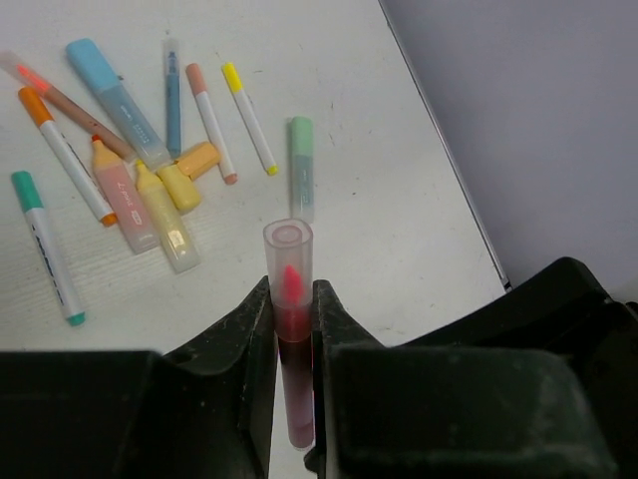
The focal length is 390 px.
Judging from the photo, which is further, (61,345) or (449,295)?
(449,295)

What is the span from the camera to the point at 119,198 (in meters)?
0.32

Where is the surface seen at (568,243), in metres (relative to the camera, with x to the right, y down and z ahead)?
(0.364, 0.001, 0.549)

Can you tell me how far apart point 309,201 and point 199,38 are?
200 millimetres

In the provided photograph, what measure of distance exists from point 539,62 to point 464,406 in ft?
1.92

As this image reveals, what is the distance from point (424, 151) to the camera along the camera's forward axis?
545mm

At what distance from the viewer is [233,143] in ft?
1.30

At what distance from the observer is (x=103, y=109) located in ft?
1.10

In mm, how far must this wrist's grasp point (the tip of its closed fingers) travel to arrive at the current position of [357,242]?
311

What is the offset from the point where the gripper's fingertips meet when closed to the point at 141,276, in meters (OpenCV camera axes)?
(-0.138, 0.012, 0.179)

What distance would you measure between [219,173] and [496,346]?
298 millimetres

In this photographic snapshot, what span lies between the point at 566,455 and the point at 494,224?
2.137 feet

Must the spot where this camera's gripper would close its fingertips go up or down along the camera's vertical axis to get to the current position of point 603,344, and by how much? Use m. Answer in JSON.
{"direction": "down", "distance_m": 0.021}

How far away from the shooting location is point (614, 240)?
1.661 feet

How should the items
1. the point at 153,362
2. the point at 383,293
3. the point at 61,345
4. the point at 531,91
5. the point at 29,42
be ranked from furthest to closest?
the point at 531,91, the point at 383,293, the point at 29,42, the point at 61,345, the point at 153,362

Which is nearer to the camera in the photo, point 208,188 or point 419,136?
point 208,188

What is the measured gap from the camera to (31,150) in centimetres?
30.4

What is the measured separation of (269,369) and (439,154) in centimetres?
51.9

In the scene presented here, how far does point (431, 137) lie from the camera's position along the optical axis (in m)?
0.56

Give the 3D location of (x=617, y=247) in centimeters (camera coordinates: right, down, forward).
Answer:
(40.1, 0.6, 50.8)

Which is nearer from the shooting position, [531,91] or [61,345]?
[61,345]

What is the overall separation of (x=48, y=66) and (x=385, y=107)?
1.232ft

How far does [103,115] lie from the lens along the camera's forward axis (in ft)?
1.10

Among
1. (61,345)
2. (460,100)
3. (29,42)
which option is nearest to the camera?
(61,345)

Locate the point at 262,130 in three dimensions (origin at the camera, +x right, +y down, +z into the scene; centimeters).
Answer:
(-5.2, -12.0, 41.6)

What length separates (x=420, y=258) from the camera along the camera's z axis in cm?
50.3

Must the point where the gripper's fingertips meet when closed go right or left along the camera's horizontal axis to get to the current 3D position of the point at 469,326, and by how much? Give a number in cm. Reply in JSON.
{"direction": "right", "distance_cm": 7.4}
